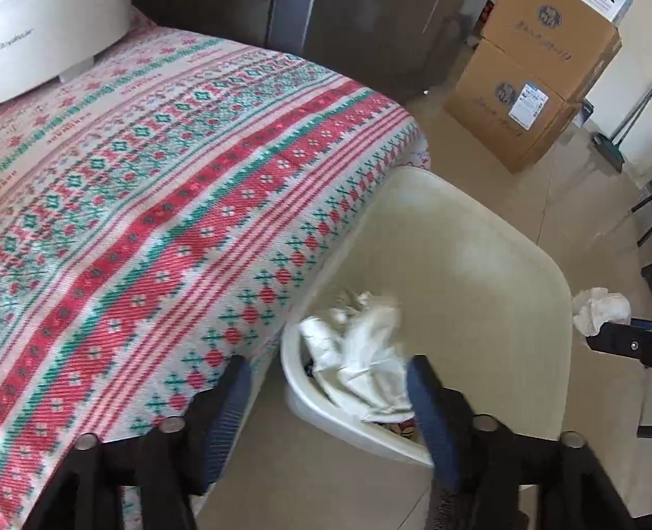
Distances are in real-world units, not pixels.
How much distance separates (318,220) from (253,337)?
6.4 centimetres

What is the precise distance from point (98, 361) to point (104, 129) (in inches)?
6.11

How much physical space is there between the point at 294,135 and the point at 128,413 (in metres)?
0.17

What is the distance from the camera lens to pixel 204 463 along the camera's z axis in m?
0.06

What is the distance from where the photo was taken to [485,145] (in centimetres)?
89.8

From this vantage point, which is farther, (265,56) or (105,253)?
(265,56)

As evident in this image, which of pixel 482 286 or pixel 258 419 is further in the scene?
pixel 258 419

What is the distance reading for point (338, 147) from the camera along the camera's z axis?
18.4 cm

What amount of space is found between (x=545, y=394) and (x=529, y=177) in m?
0.96

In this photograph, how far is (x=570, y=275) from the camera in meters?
0.70

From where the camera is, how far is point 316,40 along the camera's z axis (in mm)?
357

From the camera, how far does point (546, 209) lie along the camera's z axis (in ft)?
2.71

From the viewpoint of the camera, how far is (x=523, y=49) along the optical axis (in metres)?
0.61

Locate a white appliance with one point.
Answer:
[31, 21]

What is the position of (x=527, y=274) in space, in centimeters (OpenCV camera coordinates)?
(20.6, 0.7, 27.7)

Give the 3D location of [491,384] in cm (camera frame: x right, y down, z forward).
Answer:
(18.7, 13.4, 30.4)

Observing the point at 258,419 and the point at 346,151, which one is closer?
the point at 346,151

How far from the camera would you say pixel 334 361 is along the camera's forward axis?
160mm

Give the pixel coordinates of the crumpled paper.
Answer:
(361,356)
